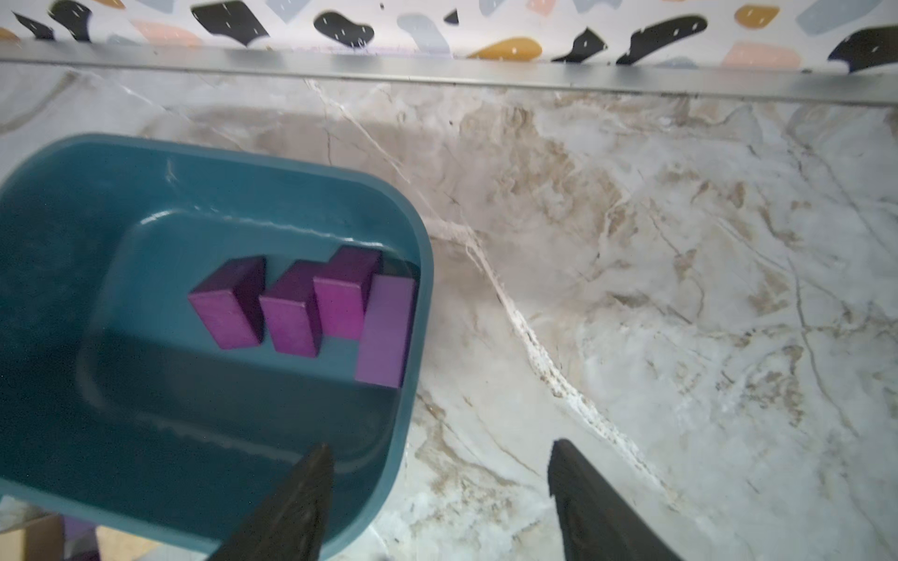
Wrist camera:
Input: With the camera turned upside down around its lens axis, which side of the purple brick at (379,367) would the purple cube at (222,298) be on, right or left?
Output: right
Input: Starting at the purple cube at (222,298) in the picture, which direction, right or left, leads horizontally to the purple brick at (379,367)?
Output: right
